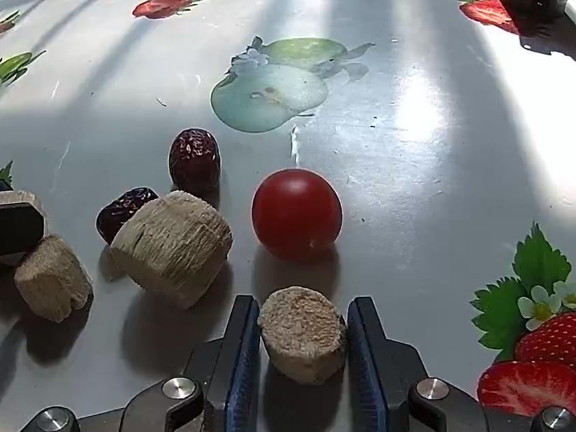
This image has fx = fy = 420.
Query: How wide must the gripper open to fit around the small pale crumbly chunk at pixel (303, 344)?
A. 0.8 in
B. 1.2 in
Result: A
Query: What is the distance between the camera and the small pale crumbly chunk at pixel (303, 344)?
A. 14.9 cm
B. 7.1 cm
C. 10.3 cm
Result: C
